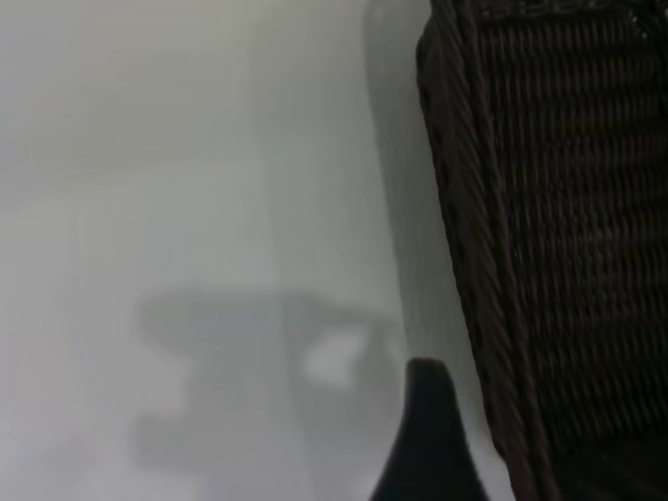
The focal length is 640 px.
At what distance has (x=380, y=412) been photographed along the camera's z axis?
0.355m

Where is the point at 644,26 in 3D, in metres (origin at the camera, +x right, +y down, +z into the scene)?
(0.186, -0.143, 0.397)

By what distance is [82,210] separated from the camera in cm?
35.0

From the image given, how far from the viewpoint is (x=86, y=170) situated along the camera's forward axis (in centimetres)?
35.4

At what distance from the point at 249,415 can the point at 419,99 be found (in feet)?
0.683

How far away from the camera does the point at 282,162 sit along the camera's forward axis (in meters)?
0.368

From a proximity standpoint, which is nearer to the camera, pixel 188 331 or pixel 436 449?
pixel 436 449

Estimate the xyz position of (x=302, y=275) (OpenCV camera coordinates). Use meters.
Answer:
(-0.022, 0.010, 0.360)

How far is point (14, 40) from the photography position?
0.359 meters

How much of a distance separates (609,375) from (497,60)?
7.63 inches

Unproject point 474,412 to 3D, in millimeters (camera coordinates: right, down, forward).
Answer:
(75, 87, 362)

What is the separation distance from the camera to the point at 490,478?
14.06 inches

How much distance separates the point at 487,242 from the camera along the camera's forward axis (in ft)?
0.953

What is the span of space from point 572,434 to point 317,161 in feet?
0.686

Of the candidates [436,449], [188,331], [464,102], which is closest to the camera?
[436,449]

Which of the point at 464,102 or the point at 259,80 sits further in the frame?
the point at 259,80

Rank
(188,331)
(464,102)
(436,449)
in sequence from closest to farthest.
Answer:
(436,449)
(464,102)
(188,331)

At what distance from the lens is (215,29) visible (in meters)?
0.376

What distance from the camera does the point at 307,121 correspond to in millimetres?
374

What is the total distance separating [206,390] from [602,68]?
30.0 cm

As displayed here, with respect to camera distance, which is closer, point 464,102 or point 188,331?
point 464,102

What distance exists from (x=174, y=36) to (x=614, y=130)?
0.867 ft

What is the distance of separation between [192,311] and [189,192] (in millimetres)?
67
